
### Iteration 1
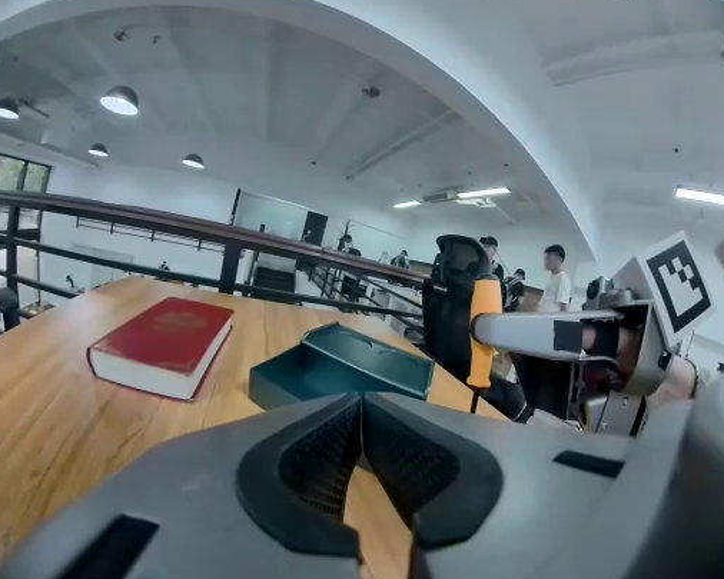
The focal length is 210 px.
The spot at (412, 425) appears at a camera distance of 2.9 inches.

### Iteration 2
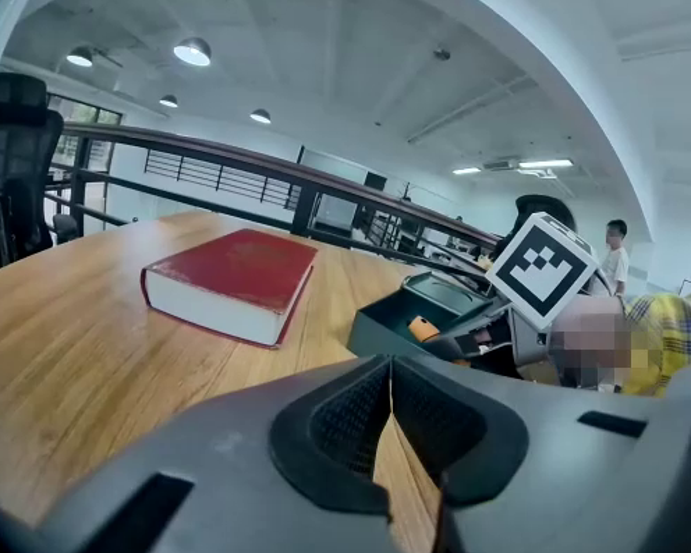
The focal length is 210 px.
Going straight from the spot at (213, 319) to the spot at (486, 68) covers 150.3 inches.
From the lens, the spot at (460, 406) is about 2.4 inches away.

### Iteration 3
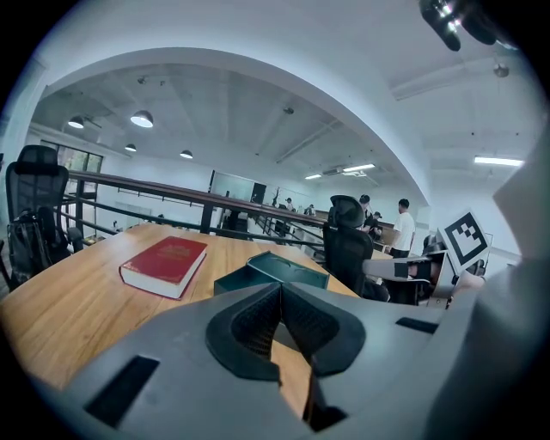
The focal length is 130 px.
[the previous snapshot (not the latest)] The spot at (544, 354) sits 4.9 inches from the camera.
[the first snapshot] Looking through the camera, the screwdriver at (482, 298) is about 6.5 inches away.
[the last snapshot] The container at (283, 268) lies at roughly 15.8 inches from the camera.
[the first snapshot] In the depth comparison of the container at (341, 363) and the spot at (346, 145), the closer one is the container at (341, 363).
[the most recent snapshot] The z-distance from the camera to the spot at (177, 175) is 170.7 inches.
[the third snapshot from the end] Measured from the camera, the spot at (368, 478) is 8.3 inches away.
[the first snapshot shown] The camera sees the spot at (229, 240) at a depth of 28.8 inches.
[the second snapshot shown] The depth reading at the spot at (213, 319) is 8.5 inches.
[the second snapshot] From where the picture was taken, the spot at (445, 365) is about 3.7 inches away.
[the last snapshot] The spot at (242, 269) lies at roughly 14.3 inches from the camera.
